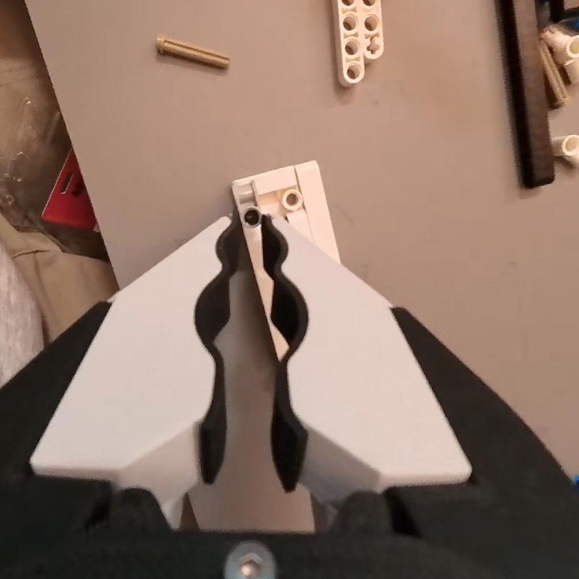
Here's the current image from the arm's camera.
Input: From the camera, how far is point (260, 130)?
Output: 16.3 centimetres or so.
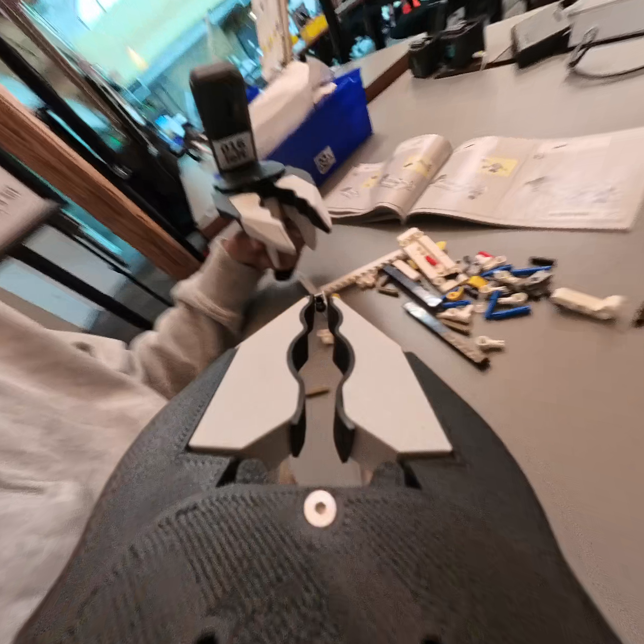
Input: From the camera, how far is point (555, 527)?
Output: 13.2 centimetres or so.
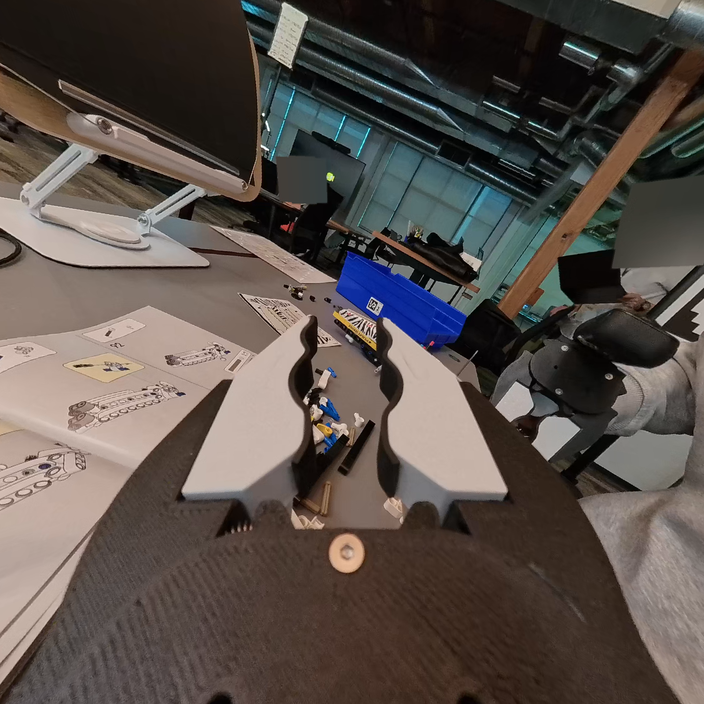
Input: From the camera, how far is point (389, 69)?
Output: 426.8 centimetres or so.
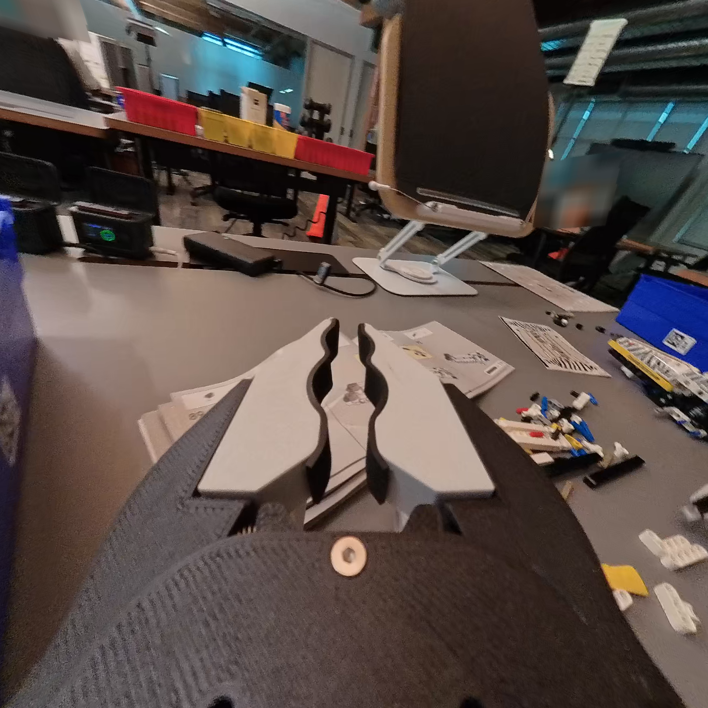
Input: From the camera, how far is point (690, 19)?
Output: 333.4 centimetres or so.
